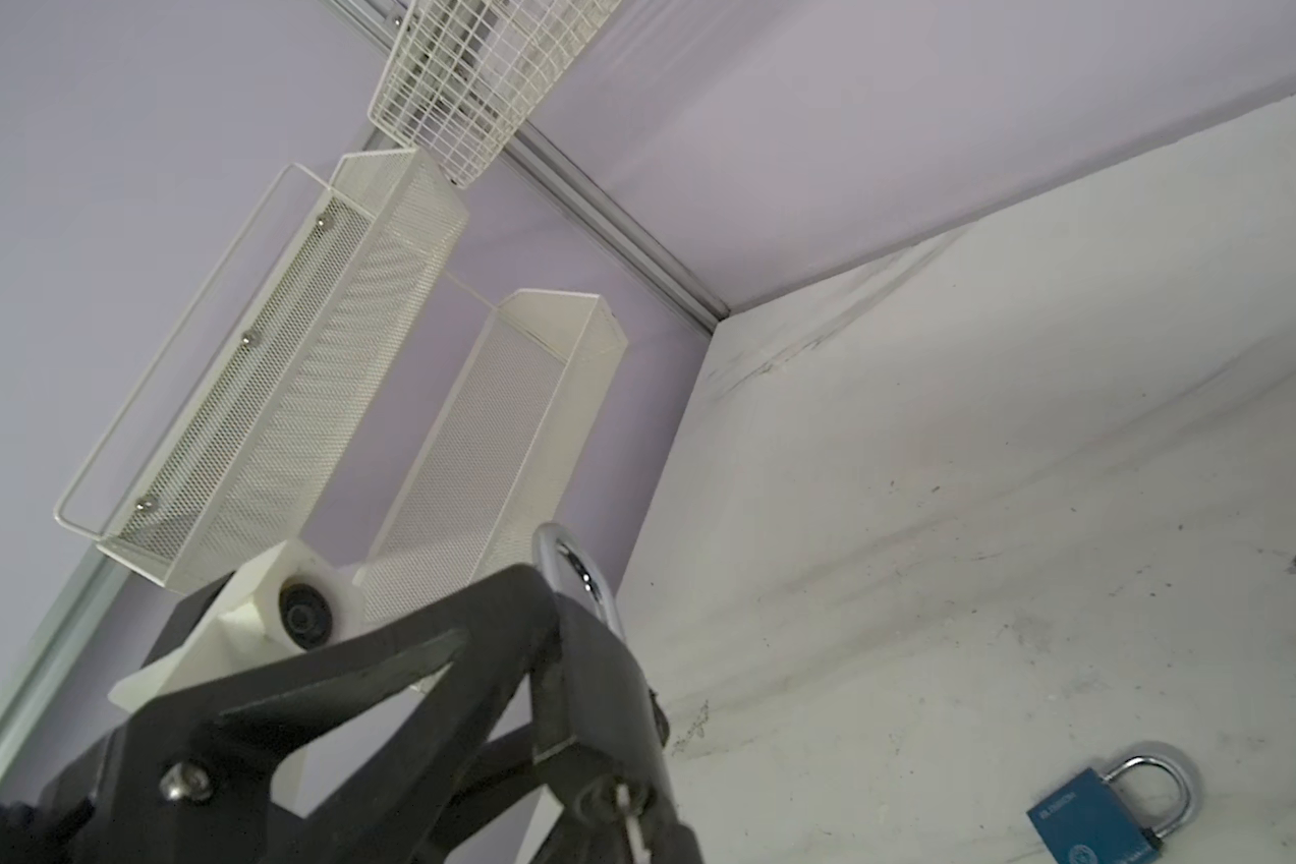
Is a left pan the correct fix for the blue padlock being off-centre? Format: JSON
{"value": "no"}
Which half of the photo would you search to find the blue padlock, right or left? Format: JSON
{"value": "right"}
